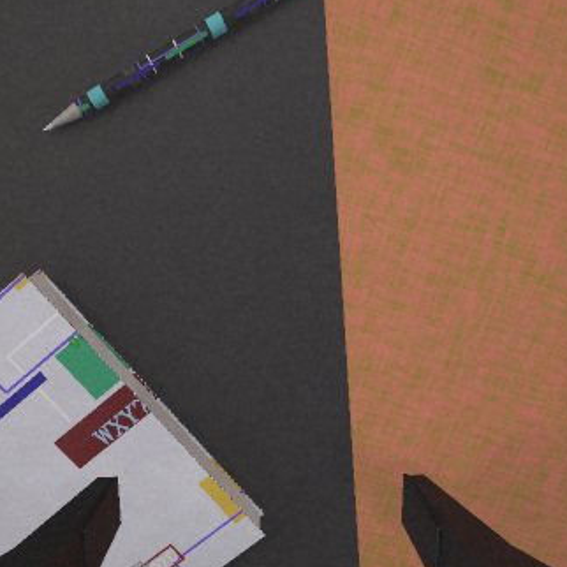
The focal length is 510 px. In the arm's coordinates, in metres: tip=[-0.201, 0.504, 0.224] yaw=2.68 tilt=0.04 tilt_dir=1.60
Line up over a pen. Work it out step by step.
Pen: pixel (196, 37)
Where the gripper would land: (254, 368)
Gap right in the image: about -0.022 m
Gap up in the image: about 0.151 m
Image right, in the arm's axes = (cos(yaw), sin(yaw)) = (cos(2.68), sin(2.68)) = (-0.895, 0.445)
Image up, in the arm's axes = (-sin(yaw), cos(yaw)) = (-0.445, -0.895)
Move = gap right * image right + gap up * image up = -0.022 * (-0.895, 0.445) + 0.151 * (-0.445, -0.895) = (-0.048, -0.145) m
New position = tip + move = (-0.201, 0.504) + (-0.048, -0.145) = (-0.249, 0.359) m
Length of the move = sqrt((-0.048)^2 + (-0.145)^2) = 0.153 m
Lined up before the move (within 0.02 m)? 0.153 >= 0.02, so no
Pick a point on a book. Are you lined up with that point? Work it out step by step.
Book: pixel (50, 435)
Where the gripper would land: (254, 368)
Gap right in the image: about -0.100 m
Gap up in the image: about -0.026 m
Image right, in the arm's axes = (cos(yaw), sin(yaw)) = (cos(2.68), sin(2.68)) = (-0.895, 0.445)
Image up, in the arm's axes = (-sin(yaw), cos(yaw)) = (-0.445, -0.895)
Move = gap right * image right + gap up * image up = -0.100 * (-0.895, 0.445) + (-0.026) * (-0.445, -0.895) = (0.101, -0.021) m
New position = tip + move = (-0.201, 0.504) + (0.101, -0.021) = (-0.100, 0.483) m
Length of the move = sqrt(0.101^2 + (-0.021)^2) = 0.103 m
Lined up (within 0.02 m)? 0.103 >= 0.02, so no
